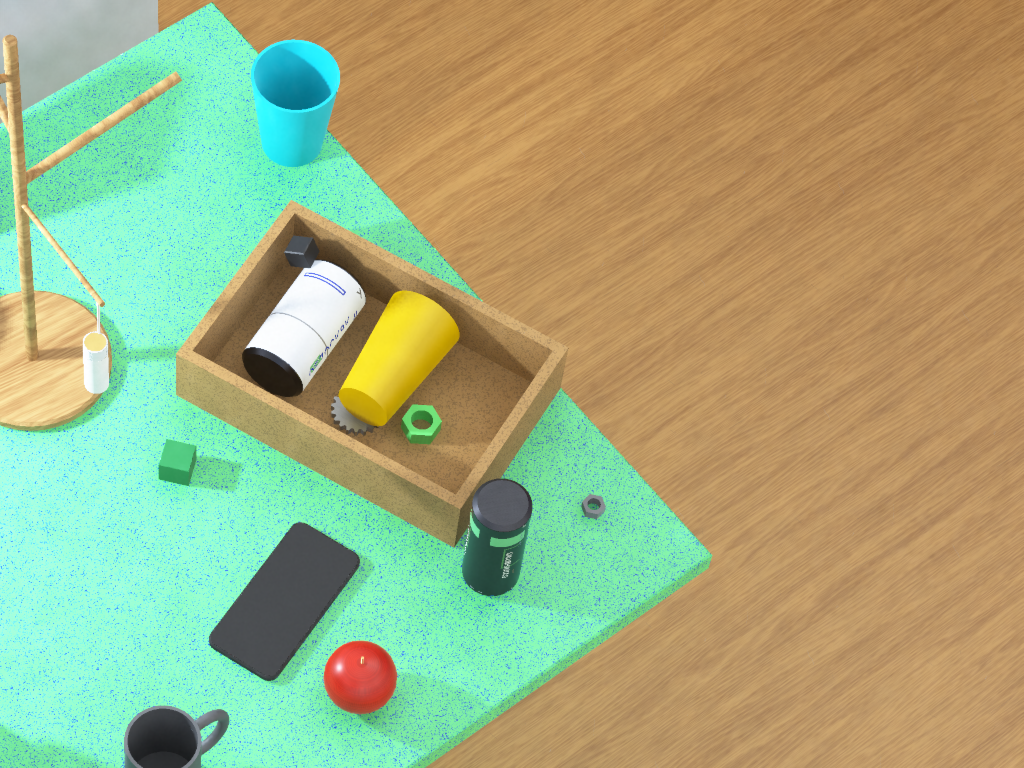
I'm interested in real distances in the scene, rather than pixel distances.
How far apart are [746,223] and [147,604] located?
1.420 m

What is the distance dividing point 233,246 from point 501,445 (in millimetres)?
361

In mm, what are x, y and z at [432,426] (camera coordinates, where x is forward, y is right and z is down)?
(3099, -74, 39)

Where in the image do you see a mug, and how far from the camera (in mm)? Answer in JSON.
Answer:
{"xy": [170, 737], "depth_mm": 2902}

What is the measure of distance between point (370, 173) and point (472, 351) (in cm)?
107.6

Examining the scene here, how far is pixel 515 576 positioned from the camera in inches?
118.92

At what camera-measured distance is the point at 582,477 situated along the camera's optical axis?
310.8 cm

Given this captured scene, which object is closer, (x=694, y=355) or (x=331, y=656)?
(x=331, y=656)

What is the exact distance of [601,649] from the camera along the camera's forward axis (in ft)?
12.786

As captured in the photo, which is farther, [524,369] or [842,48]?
[842,48]

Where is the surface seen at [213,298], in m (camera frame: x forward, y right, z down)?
(3.171, -0.283, -0.081)

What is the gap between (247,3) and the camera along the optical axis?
431.9 centimetres

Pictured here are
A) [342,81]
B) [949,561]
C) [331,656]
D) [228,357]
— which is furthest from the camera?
[342,81]

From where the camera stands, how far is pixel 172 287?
3173mm

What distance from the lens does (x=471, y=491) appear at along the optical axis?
3.005m

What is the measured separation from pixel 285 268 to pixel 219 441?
19.8 cm

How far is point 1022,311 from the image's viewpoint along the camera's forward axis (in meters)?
4.185

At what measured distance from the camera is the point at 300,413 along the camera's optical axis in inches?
119.29
